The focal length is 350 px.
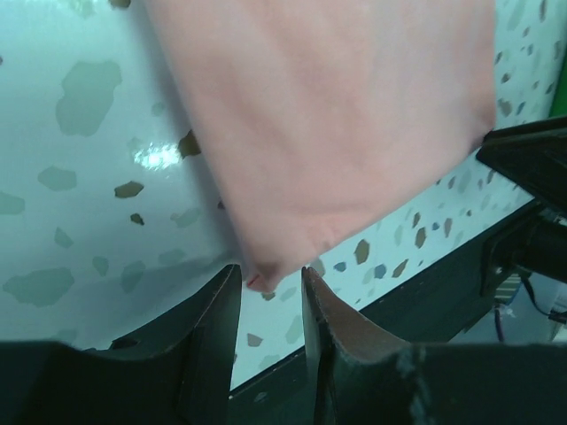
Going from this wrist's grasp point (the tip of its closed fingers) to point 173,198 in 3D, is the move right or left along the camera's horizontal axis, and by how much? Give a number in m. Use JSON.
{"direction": "left", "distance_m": 0.039}

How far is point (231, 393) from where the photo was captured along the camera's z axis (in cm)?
19.7

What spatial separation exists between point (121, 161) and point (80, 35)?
4.1 centimetres

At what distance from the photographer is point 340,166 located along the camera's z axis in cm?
16.6

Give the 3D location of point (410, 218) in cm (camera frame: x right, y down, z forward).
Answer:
(9.1, 0.2, 25.7)

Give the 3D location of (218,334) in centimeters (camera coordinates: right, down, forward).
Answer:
(-2.0, 3.3, 9.6)

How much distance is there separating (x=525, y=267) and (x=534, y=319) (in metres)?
0.261

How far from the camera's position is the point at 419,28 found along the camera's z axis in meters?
0.178

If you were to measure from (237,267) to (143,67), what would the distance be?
82mm

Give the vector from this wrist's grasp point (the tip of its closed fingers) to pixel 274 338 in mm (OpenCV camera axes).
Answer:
(-1, 49, 57)

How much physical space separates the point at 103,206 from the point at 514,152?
0.227m

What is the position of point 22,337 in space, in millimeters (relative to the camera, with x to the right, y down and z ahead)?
(-96, 44, 122)

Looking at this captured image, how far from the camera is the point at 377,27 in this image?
15.5cm

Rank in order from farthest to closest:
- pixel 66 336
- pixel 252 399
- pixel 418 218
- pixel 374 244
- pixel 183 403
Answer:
pixel 418 218, pixel 374 244, pixel 252 399, pixel 66 336, pixel 183 403

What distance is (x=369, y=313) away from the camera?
0.260 metres

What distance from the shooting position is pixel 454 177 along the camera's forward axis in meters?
0.280

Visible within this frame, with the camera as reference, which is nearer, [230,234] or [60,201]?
[60,201]

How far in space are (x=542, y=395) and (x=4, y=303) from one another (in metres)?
0.147

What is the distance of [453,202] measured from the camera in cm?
29.1

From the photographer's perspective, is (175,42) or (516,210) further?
(516,210)

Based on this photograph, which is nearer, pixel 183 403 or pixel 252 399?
pixel 183 403

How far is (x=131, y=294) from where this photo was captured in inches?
5.61

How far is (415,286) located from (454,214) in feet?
0.234

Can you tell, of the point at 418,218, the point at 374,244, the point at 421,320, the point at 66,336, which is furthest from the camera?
the point at 421,320

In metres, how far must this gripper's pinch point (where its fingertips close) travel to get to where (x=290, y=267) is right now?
0.018

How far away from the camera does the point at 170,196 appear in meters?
0.140

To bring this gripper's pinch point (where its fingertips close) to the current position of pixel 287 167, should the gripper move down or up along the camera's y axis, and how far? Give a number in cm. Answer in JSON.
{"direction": "up", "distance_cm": 4.5}
